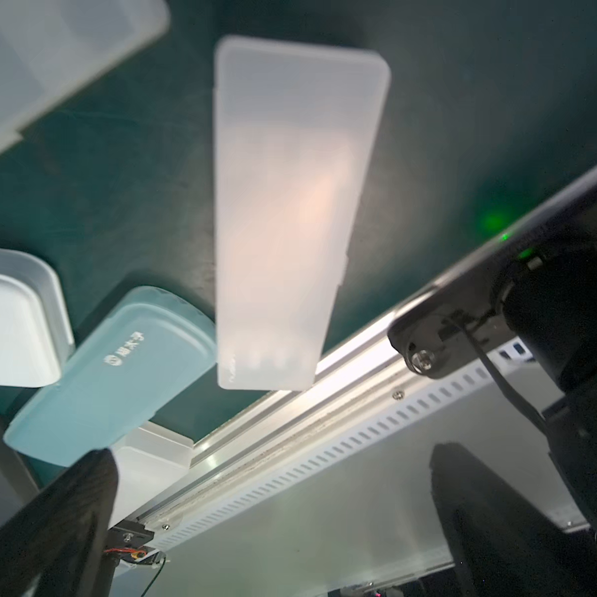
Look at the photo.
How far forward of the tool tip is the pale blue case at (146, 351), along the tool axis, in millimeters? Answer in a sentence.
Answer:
For the fingertips to be even with the pale blue case at (146, 351), the arm must advance 118 millimeters.
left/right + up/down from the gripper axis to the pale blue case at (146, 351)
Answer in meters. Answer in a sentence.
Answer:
To center the pale blue case at (146, 351) on the tool axis, the gripper moves 0.082 meters to the left and 0.049 meters down.
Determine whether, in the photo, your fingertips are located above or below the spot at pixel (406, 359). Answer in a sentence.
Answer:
In the photo, the fingertips are below the spot at pixel (406, 359).
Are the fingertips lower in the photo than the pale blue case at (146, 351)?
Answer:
Yes.
